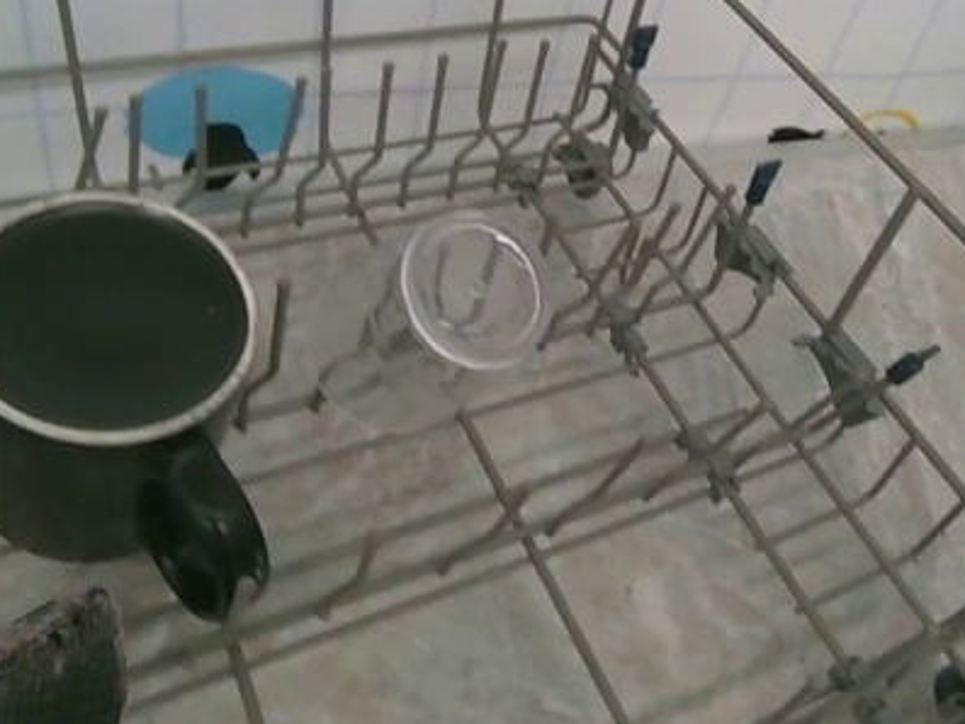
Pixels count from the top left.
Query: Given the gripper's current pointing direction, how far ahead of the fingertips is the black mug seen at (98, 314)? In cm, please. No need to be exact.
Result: 16 cm
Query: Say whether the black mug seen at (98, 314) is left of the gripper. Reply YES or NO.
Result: YES
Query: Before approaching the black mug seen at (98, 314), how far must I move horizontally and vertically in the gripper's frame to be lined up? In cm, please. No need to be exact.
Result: left by 13 cm, then down by 5 cm
